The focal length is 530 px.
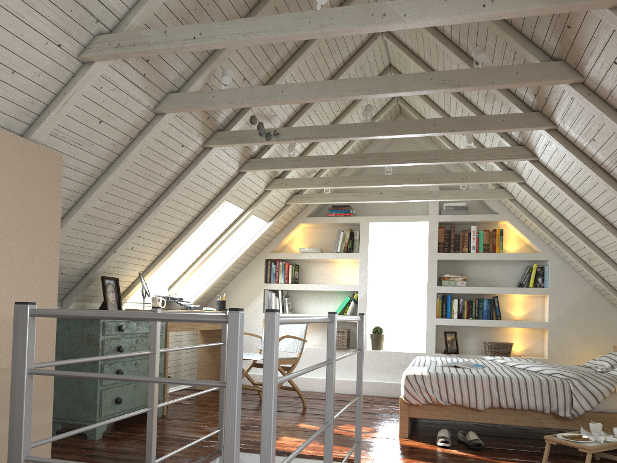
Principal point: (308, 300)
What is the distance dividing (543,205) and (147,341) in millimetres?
3128

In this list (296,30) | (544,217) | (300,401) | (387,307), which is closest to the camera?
(296,30)

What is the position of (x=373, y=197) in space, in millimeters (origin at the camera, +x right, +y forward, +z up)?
(611, 4949, 961)

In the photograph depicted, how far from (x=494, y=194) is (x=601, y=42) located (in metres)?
2.70

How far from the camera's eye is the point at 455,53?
3088 mm

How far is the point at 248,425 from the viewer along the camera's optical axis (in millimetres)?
3770

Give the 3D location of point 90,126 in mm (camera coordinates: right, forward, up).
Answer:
(-1080, 2626, 860)

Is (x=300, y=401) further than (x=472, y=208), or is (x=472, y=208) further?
(x=472, y=208)

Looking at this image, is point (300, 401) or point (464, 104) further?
point (300, 401)

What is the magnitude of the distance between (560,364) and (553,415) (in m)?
1.35

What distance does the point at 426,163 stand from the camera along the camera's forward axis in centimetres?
366

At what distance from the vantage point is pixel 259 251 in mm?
5744

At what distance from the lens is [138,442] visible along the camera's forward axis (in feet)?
10.6

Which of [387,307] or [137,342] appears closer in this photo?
[137,342]

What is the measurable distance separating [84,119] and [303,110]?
182 cm

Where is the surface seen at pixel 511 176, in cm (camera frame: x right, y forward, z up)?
(157, 408, 95)

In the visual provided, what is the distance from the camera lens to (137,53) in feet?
7.25

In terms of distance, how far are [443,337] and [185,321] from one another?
174 inches

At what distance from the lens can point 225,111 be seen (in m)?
3.31

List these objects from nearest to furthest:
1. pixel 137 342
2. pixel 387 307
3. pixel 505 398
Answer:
1. pixel 505 398
2. pixel 137 342
3. pixel 387 307

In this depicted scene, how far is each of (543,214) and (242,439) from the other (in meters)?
3.02

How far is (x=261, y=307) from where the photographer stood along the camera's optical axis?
576cm

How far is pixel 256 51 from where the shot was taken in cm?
306
